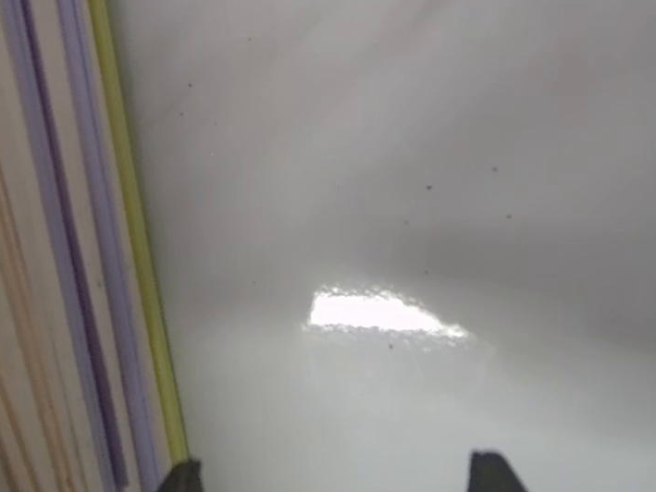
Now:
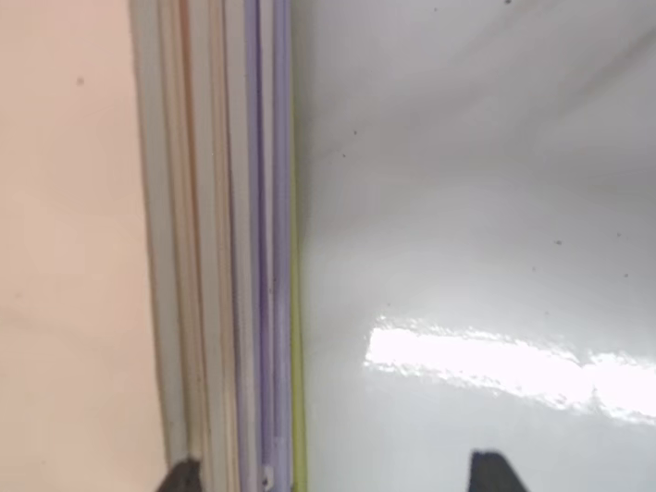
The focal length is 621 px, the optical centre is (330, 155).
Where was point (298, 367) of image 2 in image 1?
[163, 365]
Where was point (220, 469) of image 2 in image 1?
out of view
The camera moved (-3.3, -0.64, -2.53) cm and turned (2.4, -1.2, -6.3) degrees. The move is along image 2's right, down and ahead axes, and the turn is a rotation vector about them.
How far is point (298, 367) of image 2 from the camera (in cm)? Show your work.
Same point in image 1: (163, 365)
Lens distortion: small, but non-square pixels can throw off triangulation
Depth by eye ~ 17.2 cm
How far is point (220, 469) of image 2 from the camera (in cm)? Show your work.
Same point in image 1: out of view, so can't triangulate
Depth by eye ~ 13.6 cm
